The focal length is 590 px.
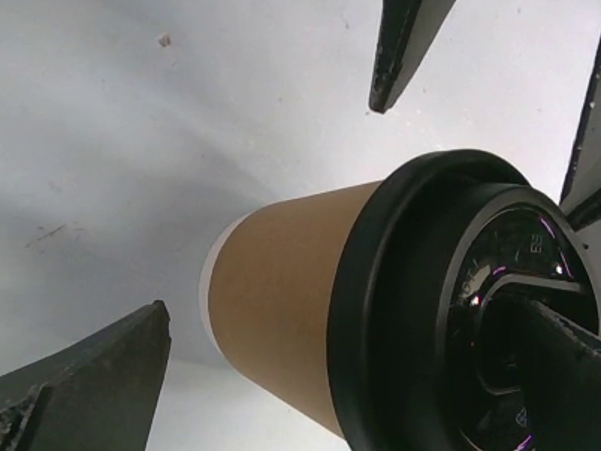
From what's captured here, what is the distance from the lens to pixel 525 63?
0.323 metres

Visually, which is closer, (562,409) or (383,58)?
(562,409)

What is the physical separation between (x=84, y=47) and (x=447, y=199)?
4.64 inches

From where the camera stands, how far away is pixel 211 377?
0.679ft

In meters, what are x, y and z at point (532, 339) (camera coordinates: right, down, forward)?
(0.053, 0.026, 0.128)

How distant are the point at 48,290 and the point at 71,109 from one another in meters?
0.054

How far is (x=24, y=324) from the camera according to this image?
171 mm

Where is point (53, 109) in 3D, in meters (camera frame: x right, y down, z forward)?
(-0.072, -0.033, 0.176)

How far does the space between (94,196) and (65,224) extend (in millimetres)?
12

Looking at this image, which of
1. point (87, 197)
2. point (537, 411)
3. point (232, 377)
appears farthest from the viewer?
point (232, 377)

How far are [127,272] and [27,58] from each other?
68 mm

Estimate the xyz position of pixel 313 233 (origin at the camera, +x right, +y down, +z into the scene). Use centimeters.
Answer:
(0.4, 0.2, 15.7)

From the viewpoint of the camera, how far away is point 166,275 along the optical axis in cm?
19.7

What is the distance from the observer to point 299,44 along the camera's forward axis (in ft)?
0.754

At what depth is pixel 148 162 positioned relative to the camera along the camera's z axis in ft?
0.636

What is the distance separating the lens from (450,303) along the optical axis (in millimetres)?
127

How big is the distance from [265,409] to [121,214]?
0.299 ft

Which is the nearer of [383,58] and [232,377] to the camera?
[383,58]

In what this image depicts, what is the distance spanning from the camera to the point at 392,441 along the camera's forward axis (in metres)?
0.134

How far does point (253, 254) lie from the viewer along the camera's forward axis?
0.181m

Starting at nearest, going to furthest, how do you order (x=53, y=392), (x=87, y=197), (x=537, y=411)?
(x=53, y=392), (x=537, y=411), (x=87, y=197)

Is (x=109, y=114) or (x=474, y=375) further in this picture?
(x=109, y=114)

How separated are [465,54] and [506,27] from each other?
0.131 ft
